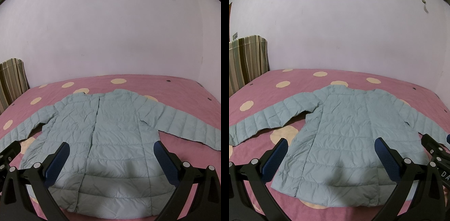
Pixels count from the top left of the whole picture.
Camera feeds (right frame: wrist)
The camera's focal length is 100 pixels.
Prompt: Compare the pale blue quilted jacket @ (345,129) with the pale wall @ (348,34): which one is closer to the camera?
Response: the pale blue quilted jacket

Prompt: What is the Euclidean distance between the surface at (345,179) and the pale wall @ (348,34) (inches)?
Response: 34.6 in

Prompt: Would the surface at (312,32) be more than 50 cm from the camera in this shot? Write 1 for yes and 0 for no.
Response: 1

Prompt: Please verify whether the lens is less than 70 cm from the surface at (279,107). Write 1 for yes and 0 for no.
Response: 1

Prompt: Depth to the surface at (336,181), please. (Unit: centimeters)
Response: 19.9 cm

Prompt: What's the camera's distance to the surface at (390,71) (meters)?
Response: 0.775 m

